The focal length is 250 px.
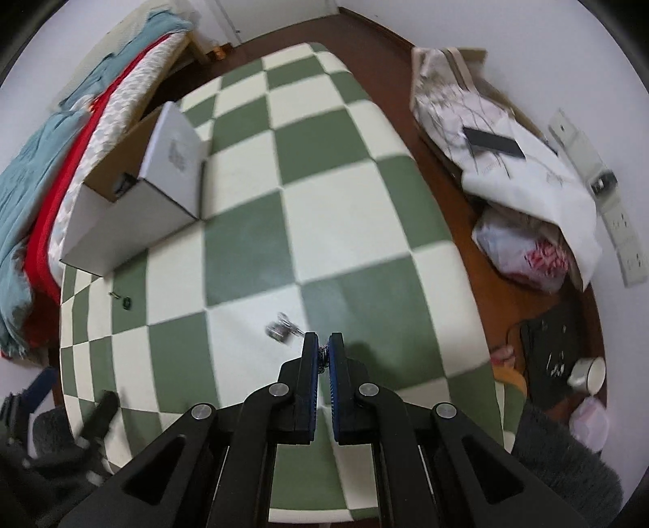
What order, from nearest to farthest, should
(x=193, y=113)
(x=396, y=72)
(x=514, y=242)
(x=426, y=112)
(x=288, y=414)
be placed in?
1. (x=288, y=414)
2. (x=193, y=113)
3. (x=514, y=242)
4. (x=426, y=112)
5. (x=396, y=72)

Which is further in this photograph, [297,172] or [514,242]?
[514,242]

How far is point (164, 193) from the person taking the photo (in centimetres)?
15.8

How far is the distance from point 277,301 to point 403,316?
80 millimetres

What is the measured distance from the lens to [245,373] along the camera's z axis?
6.05 inches

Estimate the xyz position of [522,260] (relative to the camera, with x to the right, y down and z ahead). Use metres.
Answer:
(0.420, -0.031, 0.403)

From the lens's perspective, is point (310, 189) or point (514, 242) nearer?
point (310, 189)

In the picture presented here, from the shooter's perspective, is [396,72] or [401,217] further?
[396,72]

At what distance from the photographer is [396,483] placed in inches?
1.48

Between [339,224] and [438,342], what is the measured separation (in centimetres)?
9.9

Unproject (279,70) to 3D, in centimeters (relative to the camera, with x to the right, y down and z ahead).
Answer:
(-5.9, -27.9, 25.1)

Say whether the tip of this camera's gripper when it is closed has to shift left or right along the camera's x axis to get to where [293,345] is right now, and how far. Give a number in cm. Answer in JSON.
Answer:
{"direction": "left", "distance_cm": 2.0}

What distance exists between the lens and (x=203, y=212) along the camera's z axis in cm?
20.1

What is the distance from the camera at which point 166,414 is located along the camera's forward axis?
6.22 inches

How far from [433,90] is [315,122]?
0.503 metres

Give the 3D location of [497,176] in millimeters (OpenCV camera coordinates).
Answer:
(348, -198, 381)

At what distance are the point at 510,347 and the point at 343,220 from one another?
0.548 meters

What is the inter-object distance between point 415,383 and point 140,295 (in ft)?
0.804

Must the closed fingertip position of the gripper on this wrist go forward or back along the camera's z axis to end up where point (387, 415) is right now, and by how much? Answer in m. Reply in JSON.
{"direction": "back", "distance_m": 0.069}

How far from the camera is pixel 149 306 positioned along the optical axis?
0.190 meters

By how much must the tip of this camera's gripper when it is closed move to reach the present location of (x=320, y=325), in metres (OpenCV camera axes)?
(-0.003, -0.006, 0.022)

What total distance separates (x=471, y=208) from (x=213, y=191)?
0.643m

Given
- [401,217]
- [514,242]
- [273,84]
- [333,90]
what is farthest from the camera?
[514,242]

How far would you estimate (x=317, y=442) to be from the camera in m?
0.131

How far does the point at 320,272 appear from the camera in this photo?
160 millimetres

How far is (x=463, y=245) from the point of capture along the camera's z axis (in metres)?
0.565

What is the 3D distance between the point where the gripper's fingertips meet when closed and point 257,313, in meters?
0.057
